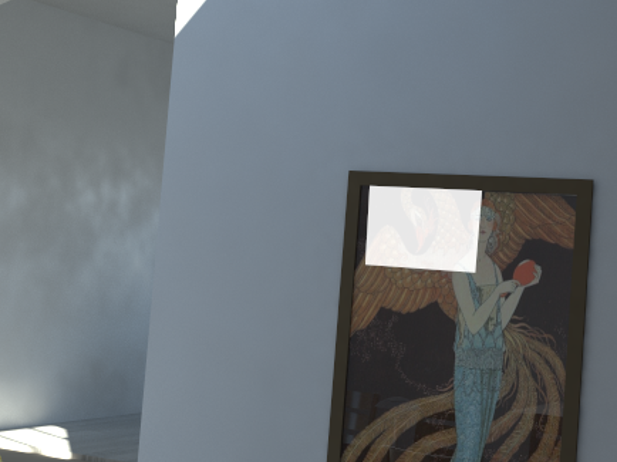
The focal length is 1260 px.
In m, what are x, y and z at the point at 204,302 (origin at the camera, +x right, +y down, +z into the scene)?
(-0.32, 0.21, 3.90)

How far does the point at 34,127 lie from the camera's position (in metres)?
8.91

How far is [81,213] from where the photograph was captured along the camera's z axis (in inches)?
370

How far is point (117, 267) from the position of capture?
9.78 meters

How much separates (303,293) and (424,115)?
0.64 m

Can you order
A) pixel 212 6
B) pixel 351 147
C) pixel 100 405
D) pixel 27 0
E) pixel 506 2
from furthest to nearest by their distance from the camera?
pixel 100 405 → pixel 27 0 → pixel 212 6 → pixel 351 147 → pixel 506 2

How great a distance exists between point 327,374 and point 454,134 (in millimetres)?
785

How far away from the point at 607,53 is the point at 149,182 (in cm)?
707

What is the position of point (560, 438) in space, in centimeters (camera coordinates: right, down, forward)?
(66, 54, 330)

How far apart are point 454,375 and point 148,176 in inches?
269

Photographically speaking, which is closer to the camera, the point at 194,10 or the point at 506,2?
the point at 506,2

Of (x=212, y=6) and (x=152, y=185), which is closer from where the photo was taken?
(x=212, y=6)

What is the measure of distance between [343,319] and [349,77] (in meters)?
0.70

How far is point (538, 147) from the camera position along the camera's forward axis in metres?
3.37

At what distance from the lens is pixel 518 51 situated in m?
3.42

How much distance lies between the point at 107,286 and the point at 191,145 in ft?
19.3

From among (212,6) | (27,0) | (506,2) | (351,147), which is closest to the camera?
(506,2)

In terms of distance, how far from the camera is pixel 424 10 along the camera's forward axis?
357 cm

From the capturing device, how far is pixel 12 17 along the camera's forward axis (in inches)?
341

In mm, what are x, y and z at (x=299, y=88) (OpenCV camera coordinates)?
(-27, -426, 3769)

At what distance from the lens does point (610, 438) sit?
3233mm

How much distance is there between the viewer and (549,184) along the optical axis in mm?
3344

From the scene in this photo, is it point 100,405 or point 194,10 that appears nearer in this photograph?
point 194,10
